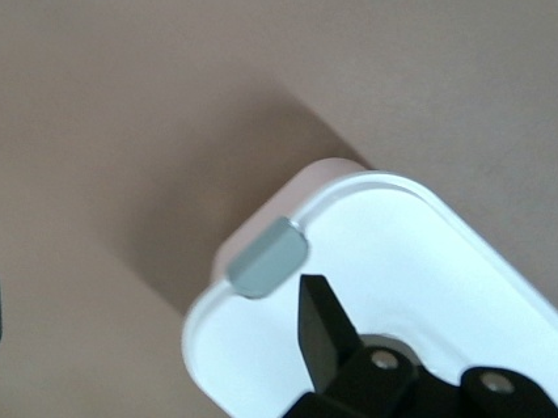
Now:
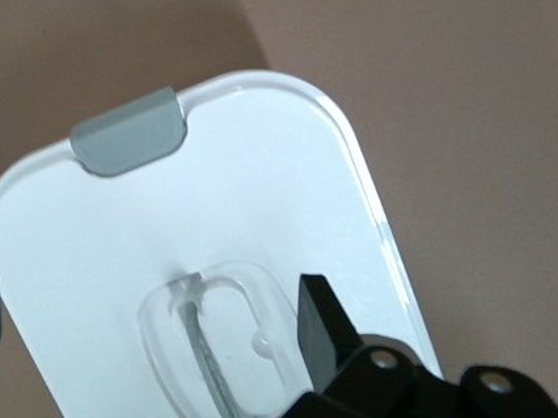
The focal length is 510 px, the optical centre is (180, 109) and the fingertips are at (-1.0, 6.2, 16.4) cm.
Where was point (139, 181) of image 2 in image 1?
[289, 291]
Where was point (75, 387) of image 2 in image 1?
out of view
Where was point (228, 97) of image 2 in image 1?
[331, 209]
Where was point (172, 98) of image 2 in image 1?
[289, 226]
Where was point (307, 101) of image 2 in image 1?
[390, 189]
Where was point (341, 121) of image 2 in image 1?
[422, 191]
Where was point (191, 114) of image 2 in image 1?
[308, 231]
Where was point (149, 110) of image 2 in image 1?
[277, 240]
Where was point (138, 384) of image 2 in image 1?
out of view
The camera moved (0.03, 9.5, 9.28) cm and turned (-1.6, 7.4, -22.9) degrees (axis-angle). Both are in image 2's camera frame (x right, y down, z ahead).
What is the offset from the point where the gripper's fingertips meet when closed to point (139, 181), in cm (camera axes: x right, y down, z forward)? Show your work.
In image 1: (289, 291)
Lens distortion: small
Without the rotation = (289, 291) rotated by (1.6, -7.4, 22.9) degrees = (148, 288)
Shift in y = 288 - 181 = 107 px
Pixels from centre = 288 - 109 = 179 px
Depth = (focal length × move down - pixels from centre × move ahead) / shift = (510 × 9.5 - 179 × 9.28) / 107 = (4845 - 1661.12) / 107 = 3183.88 / 107 = 29.8 cm
Right of the camera = (x - centre x) × depth / focal length = (139 - 180) × 29.8 / 510 = -2.4 cm
Down from the camera = (y - centre y) × depth / focal length = (181 - 109) × 29.8 / 510 = 4.2 cm
Offset = (right, down, depth) - fingertips = (-2.4, 4.2, 29.8) - (-1.0, 6.2, 16.4) = (-1.4, -2.0, 13.4) cm
Between the fingers? no
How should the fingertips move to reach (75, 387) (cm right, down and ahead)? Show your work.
In image 1: out of view, so can't triangulate
Depth by eye ≈ 32.6 cm
Right of the camera ≈ -6.8 cm
Down from the camera ≈ 18.0 cm
Offset = (right, down, depth) - fingertips = (-6.8, 18.0, 32.6) - (-1.0, 6.2, 16.4) = (-5.8, 11.8, 16.2) cm
Between the fingers? no
